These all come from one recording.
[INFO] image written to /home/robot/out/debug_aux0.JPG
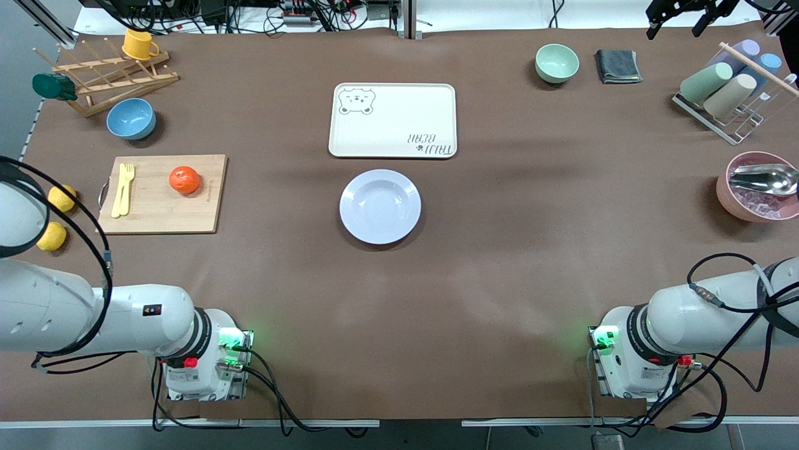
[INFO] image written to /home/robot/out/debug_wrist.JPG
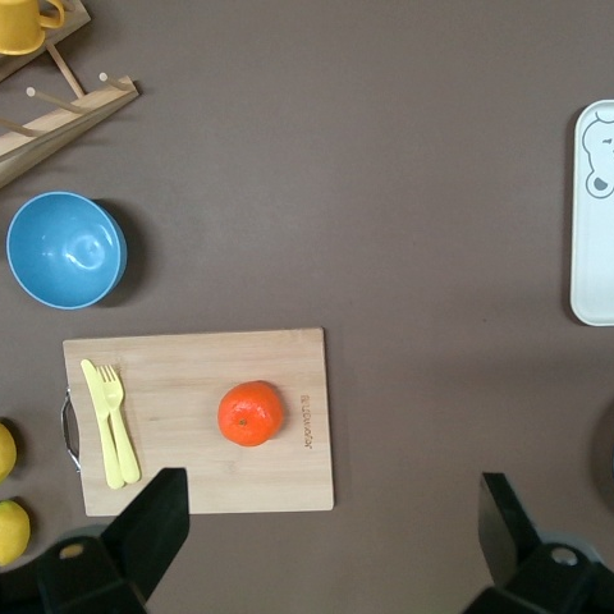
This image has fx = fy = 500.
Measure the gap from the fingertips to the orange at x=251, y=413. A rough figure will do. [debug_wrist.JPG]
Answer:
43 cm
